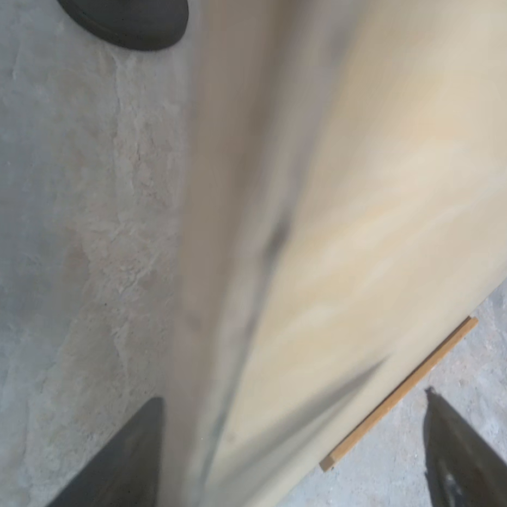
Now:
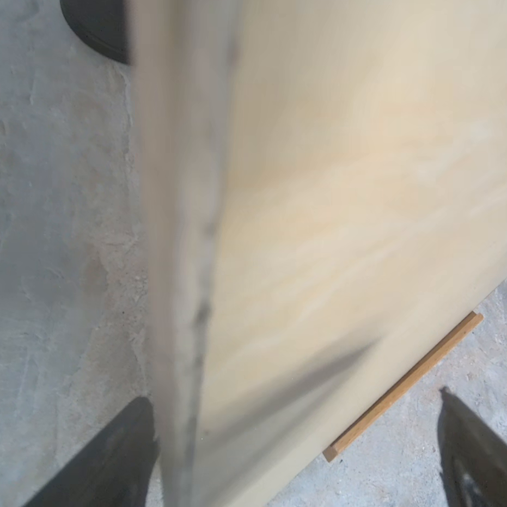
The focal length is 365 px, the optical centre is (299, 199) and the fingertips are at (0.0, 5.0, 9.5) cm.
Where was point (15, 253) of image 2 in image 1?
out of view
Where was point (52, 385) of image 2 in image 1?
[24, 381]
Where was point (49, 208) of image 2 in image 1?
[29, 190]
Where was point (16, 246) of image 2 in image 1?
out of view
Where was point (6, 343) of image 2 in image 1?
out of view
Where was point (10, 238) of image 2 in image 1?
out of view
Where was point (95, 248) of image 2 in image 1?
[77, 235]
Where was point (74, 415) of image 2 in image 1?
[47, 415]
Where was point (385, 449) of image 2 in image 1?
[377, 456]
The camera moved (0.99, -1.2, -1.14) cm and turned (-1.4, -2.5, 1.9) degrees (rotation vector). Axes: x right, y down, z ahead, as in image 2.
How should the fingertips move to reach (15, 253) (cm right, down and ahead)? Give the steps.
In image 1: out of view, so can't triangulate
Depth by eye ≈ 23.6 cm
Right of the camera ≈ -18.3 cm
Down from the camera ≈ 3.2 cm
From the fingertips = (right, down, depth) − fingertips = (-18.3, 3.2, 23.6) − (0.0, 5.0, 9.5) = (-18.3, -1.8, 14.1) cm
Would the fingertips close on that exact spot? no
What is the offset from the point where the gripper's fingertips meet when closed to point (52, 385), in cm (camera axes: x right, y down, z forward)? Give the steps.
In image 1: (24, 381)
Lens distortion: small, but non-square pixels can throw off triangulation
Depth by eye ≈ 22.0 cm
Right of the camera ≈ -14.8 cm
Down from the camera ≈ 10.5 cm
From the fingertips = (right, down, depth) − fingertips = (-14.8, 10.5, 22.0) − (0.0, 5.0, 9.5) = (-14.8, 5.5, 12.5) cm
Would the fingertips close on that exact spot? no
